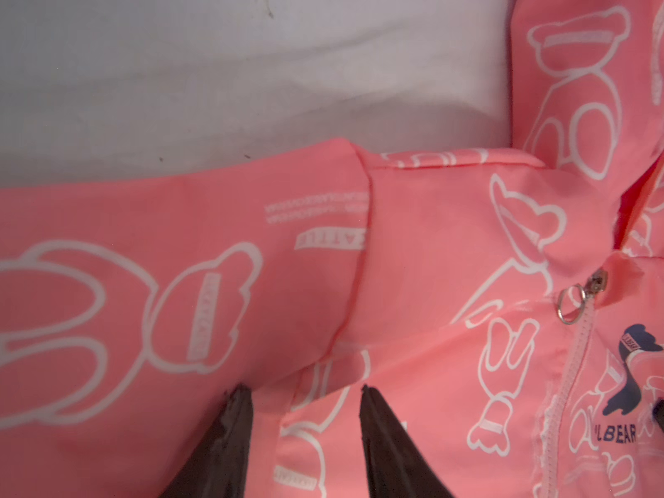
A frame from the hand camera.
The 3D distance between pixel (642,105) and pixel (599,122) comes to 0.03 m.
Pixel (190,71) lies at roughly 0.08 m from the camera.
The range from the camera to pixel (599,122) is 0.13 m.
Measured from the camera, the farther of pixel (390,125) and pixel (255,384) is pixel (390,125).
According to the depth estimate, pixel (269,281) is 0.09 m from the camera.
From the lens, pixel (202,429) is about 0.09 m away.
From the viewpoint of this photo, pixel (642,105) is 0.13 m away.
